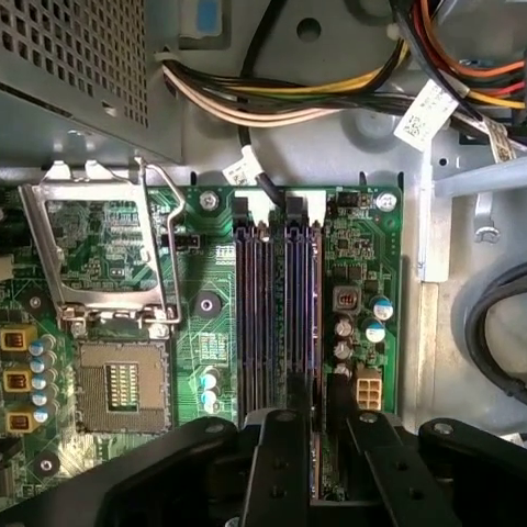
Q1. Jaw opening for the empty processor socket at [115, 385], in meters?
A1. It's about 0.039 meters across.

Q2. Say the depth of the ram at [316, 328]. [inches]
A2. That's 6.6 inches.

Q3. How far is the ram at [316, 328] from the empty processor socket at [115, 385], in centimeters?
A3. roughly 9.3 centimeters

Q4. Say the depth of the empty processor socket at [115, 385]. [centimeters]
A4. Estimated at 18.8 centimeters.

